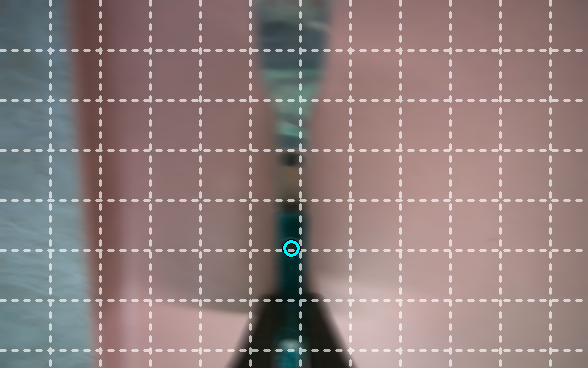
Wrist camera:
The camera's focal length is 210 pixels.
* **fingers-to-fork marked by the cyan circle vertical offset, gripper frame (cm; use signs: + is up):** 2.9
